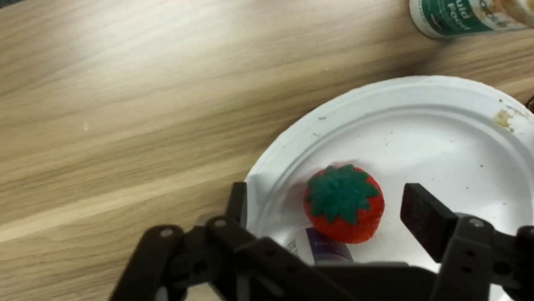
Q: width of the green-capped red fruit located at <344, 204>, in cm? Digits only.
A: 4.4
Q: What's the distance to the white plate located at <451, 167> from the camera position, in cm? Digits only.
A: 19.6
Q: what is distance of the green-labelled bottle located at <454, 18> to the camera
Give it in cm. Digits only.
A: 13.7
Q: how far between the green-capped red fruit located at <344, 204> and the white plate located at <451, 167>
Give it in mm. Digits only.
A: 85
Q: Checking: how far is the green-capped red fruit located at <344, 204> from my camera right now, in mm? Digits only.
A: 164
